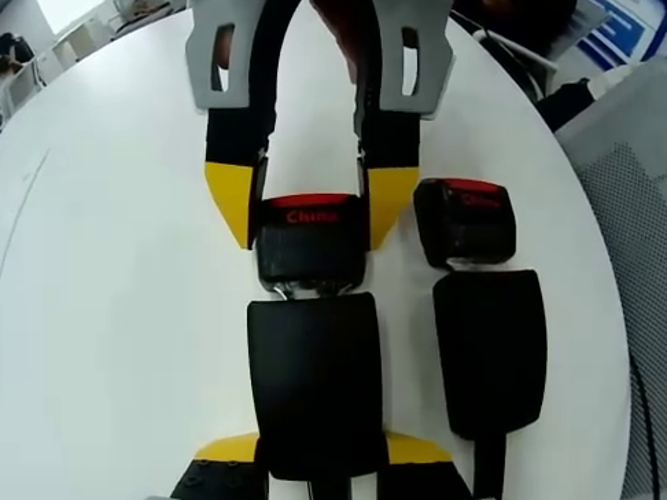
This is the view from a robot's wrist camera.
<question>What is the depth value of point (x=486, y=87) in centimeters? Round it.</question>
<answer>Roughly 23 cm.</answer>
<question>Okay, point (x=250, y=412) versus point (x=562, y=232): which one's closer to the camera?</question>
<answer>Point (x=250, y=412).</answer>
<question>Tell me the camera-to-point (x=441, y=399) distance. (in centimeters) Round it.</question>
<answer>Roughly 12 cm.</answer>
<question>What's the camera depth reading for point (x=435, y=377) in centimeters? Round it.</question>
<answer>Roughly 12 cm.</answer>
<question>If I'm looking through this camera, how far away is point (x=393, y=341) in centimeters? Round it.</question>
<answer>Roughly 13 cm.</answer>
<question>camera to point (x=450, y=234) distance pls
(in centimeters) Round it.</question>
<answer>Roughly 13 cm.</answer>
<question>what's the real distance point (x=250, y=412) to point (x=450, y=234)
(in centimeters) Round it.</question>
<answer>Roughly 12 cm.</answer>
